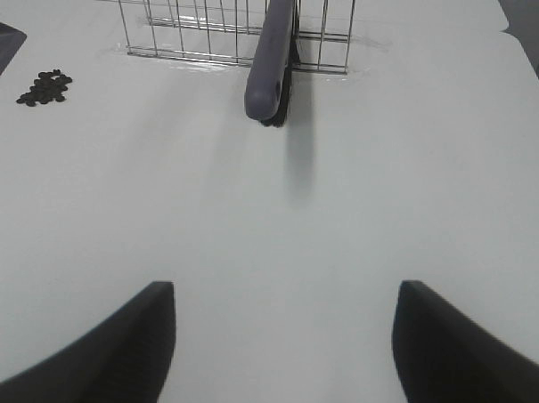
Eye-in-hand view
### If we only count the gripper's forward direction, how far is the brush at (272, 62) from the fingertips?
28.3 cm.

